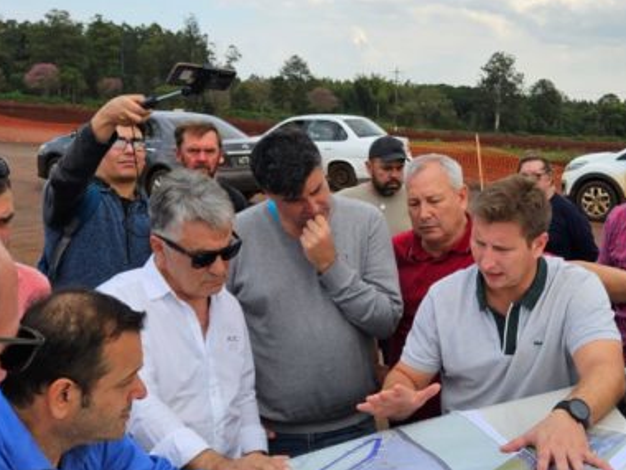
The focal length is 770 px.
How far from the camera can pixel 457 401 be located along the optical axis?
7.79ft

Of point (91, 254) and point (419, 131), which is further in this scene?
point (419, 131)

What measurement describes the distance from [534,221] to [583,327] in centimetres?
35

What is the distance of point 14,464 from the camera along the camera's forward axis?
175 cm

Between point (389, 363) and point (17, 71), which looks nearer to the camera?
point (389, 363)

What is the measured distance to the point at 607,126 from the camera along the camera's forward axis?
38267mm

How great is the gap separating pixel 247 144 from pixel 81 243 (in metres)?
10.4

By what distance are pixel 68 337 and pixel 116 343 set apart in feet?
0.33

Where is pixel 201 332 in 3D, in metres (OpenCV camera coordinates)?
(-0.35, 0.31, 2.60)

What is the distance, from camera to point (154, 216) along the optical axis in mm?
2612

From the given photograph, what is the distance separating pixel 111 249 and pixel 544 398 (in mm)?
2215

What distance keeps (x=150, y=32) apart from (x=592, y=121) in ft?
128

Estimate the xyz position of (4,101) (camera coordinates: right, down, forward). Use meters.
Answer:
(-16.47, -7.34, 44.67)

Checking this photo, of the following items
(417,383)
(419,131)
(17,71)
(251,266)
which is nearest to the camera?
(417,383)

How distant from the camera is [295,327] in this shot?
290cm

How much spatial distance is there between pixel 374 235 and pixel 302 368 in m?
0.61

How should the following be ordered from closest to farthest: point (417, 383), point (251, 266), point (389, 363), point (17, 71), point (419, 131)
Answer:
point (417, 383) → point (251, 266) → point (389, 363) → point (419, 131) → point (17, 71)

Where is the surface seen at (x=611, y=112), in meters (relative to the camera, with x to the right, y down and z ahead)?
(15.81, -6.45, 38.57)

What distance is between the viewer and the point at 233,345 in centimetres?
267

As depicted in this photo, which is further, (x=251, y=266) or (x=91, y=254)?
(x=91, y=254)

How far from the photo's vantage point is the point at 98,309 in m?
1.83

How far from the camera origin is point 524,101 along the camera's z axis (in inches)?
1789

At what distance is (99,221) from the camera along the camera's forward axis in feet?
11.9
